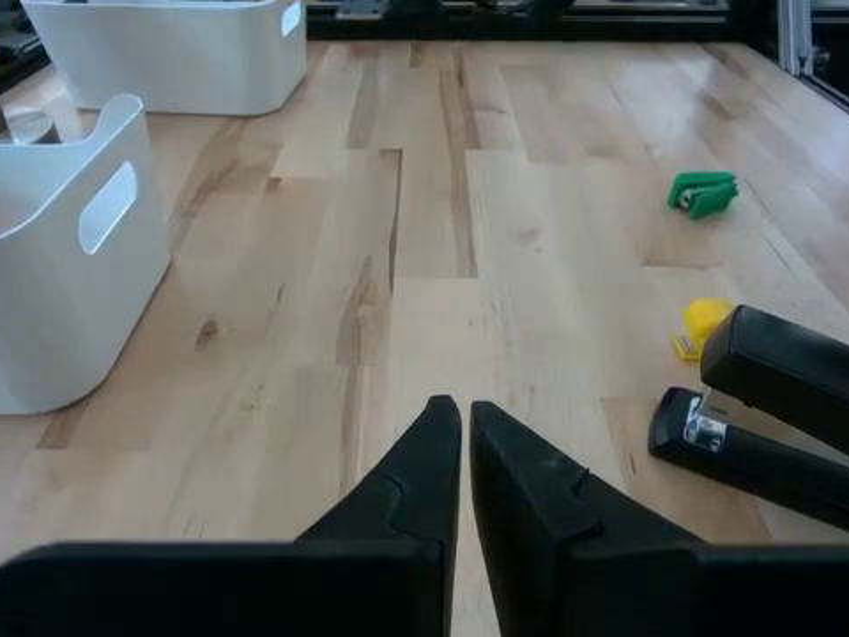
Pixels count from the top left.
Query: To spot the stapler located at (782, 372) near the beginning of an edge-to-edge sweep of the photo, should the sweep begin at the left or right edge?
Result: right
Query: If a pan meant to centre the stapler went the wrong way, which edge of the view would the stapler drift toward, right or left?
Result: right
